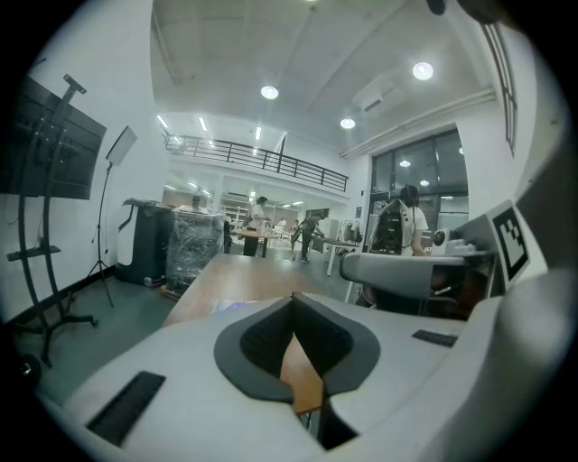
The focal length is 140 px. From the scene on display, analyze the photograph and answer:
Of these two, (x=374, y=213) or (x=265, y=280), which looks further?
(x=374, y=213)

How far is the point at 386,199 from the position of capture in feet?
14.97

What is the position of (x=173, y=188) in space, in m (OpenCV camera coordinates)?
(-4.870, -1.732, 4.537)

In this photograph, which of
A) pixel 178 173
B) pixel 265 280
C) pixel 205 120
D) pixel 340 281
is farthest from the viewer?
pixel 205 120

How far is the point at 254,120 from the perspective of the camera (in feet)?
14.01

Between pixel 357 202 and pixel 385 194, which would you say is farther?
pixel 357 202

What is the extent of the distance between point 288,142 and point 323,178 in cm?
215.6

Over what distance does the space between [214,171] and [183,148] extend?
1.75 meters

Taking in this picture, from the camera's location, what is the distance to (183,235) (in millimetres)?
1130

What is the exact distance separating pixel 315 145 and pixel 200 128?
18.217ft

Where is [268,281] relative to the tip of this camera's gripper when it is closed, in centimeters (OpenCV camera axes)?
(-11.9, 20.9, 55.2)

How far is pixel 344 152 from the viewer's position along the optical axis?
226.75 inches

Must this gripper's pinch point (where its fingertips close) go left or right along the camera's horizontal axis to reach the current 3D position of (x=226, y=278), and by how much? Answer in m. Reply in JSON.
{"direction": "left", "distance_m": 0.313}

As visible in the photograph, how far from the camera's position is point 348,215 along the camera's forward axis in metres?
5.93

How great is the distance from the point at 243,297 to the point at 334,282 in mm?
2905

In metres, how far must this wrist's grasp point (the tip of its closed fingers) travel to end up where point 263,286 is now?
0.54

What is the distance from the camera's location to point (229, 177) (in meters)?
4.22

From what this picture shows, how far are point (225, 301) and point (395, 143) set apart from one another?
609.4 cm

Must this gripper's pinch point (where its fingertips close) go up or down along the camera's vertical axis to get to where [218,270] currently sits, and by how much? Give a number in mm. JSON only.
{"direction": "down", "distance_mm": 163}

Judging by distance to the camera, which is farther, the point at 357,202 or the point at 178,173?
the point at 357,202

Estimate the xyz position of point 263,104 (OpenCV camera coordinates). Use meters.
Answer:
(-0.957, -4.404, 3.726)

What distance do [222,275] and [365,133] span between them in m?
6.42

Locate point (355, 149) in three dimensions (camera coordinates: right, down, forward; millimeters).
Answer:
(2827, -3511, 5124)

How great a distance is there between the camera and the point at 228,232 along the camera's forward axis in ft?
7.54

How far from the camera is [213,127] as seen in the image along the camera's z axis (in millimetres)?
4932

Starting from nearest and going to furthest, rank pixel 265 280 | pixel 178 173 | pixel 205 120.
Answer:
pixel 265 280
pixel 178 173
pixel 205 120

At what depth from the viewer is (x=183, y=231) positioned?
1.13 m
